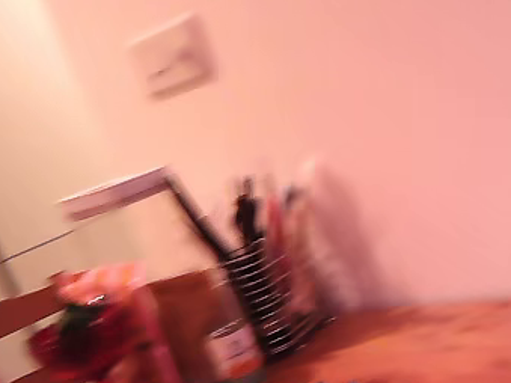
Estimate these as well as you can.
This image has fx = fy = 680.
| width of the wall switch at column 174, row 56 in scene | 9.8 cm |
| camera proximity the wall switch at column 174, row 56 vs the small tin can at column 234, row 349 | the small tin can |
